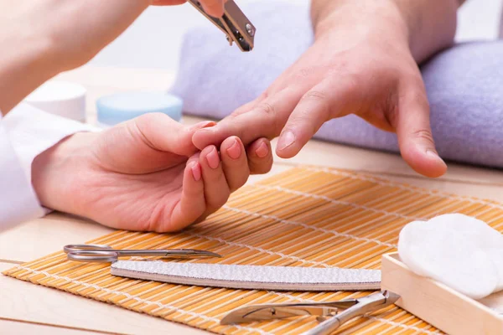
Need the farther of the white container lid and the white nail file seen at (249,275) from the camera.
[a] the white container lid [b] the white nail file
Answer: [a]
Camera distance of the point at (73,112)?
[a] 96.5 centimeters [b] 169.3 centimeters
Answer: [a]
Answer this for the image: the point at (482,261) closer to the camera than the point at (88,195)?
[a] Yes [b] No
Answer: [a]
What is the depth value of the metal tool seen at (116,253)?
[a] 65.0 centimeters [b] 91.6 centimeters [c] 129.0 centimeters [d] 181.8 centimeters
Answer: [a]
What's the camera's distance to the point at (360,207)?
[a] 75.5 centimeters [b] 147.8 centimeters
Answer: [a]
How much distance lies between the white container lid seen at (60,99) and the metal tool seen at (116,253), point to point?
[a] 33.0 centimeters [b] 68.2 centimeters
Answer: [a]
